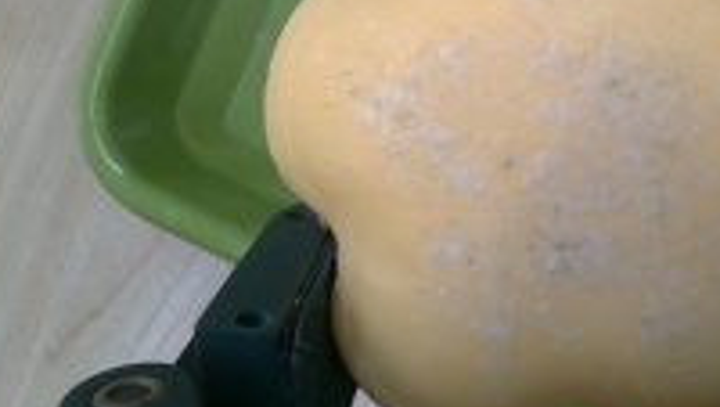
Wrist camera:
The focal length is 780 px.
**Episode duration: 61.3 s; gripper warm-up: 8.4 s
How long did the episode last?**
61.3 s

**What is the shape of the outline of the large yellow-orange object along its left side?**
It is rounded and bulging, with an inward dip between two curves.

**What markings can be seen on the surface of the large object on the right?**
It has pale, whitish patches and a few small dark specks.

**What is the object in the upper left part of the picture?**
A green tray or tub

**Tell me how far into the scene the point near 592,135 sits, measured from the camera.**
~0.062 meters

